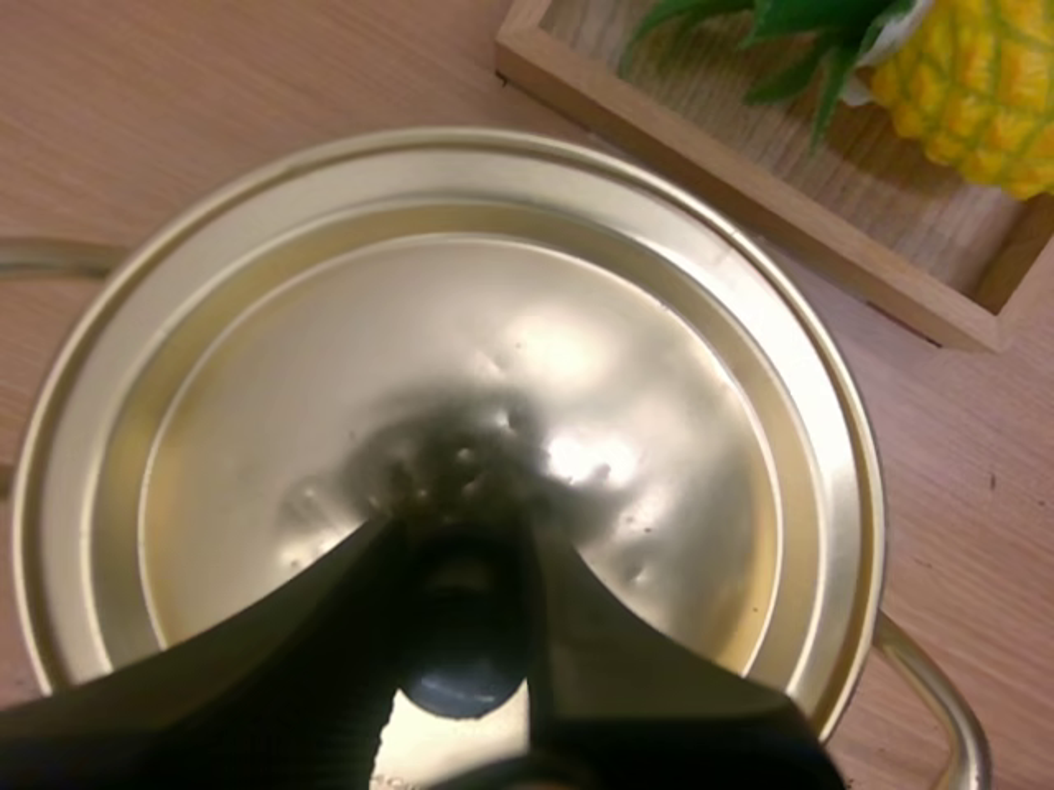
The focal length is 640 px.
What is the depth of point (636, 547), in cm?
14.1
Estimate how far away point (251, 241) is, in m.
0.127
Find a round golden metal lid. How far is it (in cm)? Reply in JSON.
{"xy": [433, 321], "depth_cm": 13.5}
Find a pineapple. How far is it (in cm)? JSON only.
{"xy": [960, 69], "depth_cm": 13.4}
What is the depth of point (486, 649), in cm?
11.0
